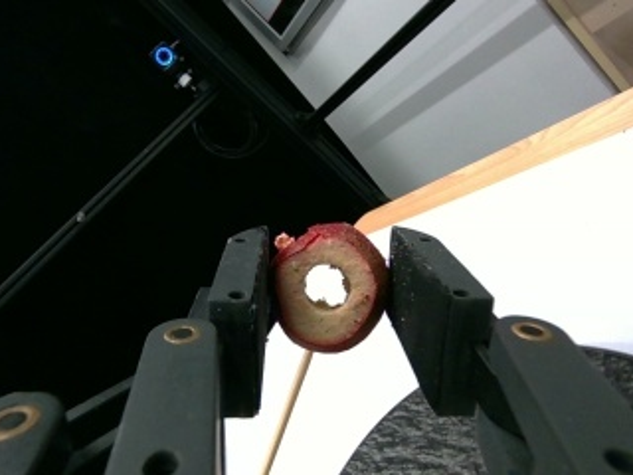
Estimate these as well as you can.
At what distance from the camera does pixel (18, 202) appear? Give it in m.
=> About 1.135 meters.
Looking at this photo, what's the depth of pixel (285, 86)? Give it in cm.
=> About 155.0 centimeters.
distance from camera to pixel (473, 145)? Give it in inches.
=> About 64.0 inches.
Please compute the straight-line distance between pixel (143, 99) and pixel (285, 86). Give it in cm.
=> About 49.8 centimeters.
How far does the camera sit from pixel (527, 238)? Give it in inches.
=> About 12.0 inches.
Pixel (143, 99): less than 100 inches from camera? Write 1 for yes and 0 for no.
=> 1
